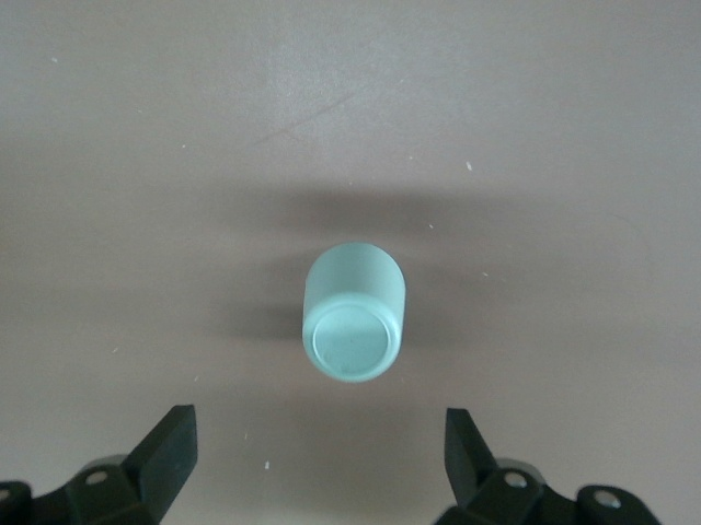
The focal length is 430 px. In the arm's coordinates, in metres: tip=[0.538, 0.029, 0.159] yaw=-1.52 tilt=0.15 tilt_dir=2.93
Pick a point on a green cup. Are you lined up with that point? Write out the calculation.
Green cup: at (353, 311)
Where the gripper would land: (337, 337)
Offset right in the picture: about 0.009 m
Offset up in the picture: about 0.016 m
Picture right, in the arm's axes = (cos(yaw), sin(yaw)) = (cos(-1.52), sin(-1.52)) = (0.051, -0.999)
Picture up, in the arm's axes = (-sin(yaw), cos(yaw)) = (0.999, 0.051)
Move = offset right * picture right + offset up * picture up = 0.009 * (0.051, -0.999) + 0.016 * (0.999, 0.051) = (0.016, -0.008) m
Target = tip + move = (0.538, 0.029) + (0.016, -0.008) = (0.554, 0.021) m
Length of the move = sqrt(0.016^2 + (-0.008)^2) = 0.018 m
Lined up (within 0.02 m)? 0.018 < 0.02, so yes
